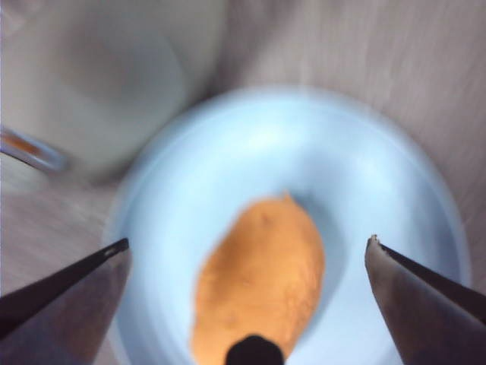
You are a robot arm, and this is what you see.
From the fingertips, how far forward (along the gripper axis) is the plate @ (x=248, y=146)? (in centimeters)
10.4
